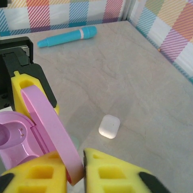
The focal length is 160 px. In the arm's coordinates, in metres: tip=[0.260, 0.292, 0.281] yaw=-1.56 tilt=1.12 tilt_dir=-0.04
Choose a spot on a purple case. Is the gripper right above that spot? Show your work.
Purple case: at (3, 140)
Spot straight below the gripper: (76, 156)
Error right in the picture ≈ -0.046 m
Error up in the picture ≈ 0.010 m
Picture right, in the arm's axes = (cos(yaw), sin(yaw)) = (cos(-1.56), sin(-1.56)) = (0.011, -1.000)
Picture up, in the arm's axes = (-sin(yaw), cos(yaw)) = (1.000, 0.011)
Move = error right × picture right + error up × picture up = -0.046 × (0.011, -1.000) + 0.010 × (1.000, 0.011) = (0.009, 0.046) m
New position = tip + move = (0.260, 0.292) + (0.009, 0.046) = (0.269, 0.338) m
Length of the move = √(0.009² + 0.046²) = 0.047 m
Lined up (within 0.02 m)? 0.047 ≥ 0.02, so no
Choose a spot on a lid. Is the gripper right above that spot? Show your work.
Lid: at (49, 125)
Spot straight below the gripper: (76, 156)
Error right in the picture ≈ -0.015 m
Error up in the picture ≈ 0.004 m
Picture right, in the arm's axes = (cos(yaw), sin(yaw)) = (cos(-1.56), sin(-1.56)) = (0.011, -1.000)
Picture up, in the arm's axes = (-sin(yaw), cos(yaw)) = (1.000, 0.011)
Move = error right × picture right + error up × picture up = -0.015 × (0.011, -1.000) + 0.004 × (1.000, 0.011) = (0.004, 0.015) m
New position = tip + move = (0.260, 0.292) + (0.004, 0.015) = (0.264, 0.307) m
Length of the move = √(0.004² + 0.015²) = 0.016 m
Lined up (within 0.02 m)? 0.016 < 0.02, so yes
